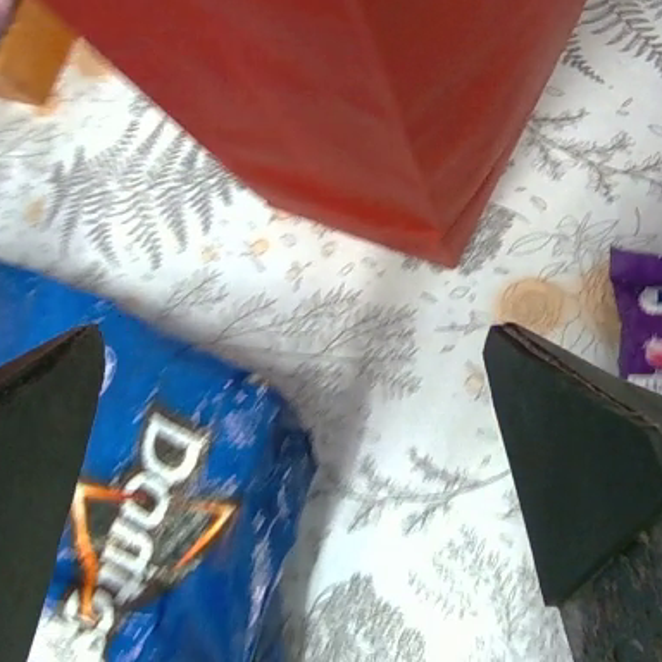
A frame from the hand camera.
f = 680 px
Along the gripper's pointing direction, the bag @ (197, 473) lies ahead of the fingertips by 0.04 meters.
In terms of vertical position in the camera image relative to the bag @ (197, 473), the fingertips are further up.
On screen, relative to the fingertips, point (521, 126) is higher.
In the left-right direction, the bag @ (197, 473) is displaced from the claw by 0.05 meters left.
